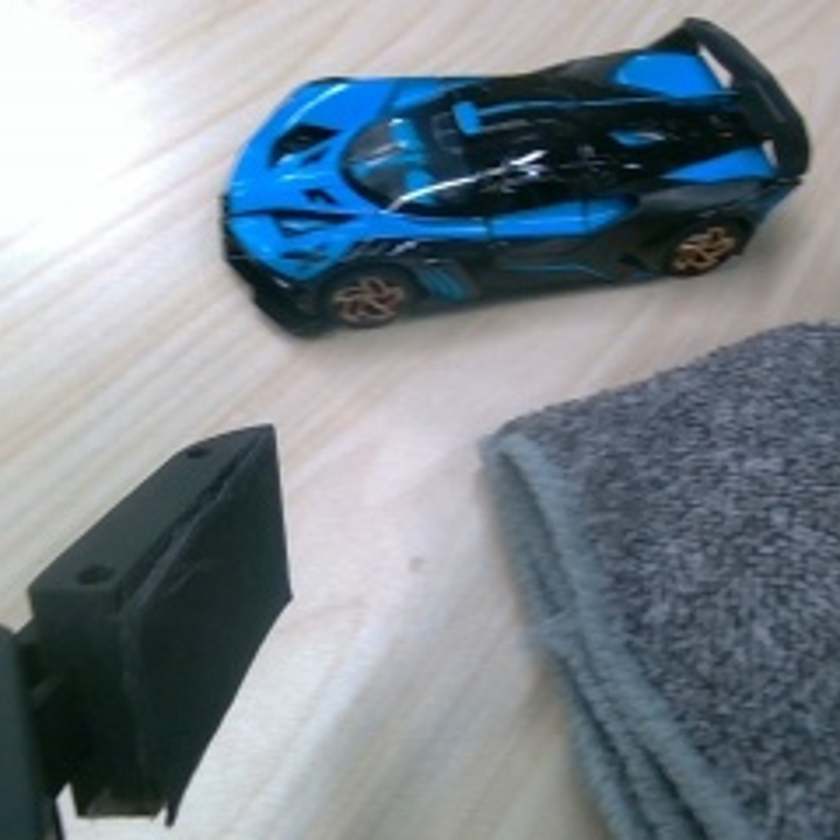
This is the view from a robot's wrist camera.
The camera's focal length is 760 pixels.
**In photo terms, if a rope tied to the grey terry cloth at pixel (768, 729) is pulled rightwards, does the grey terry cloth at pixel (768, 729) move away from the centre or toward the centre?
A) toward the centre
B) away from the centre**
B

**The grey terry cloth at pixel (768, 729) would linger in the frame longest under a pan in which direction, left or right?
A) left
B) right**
B

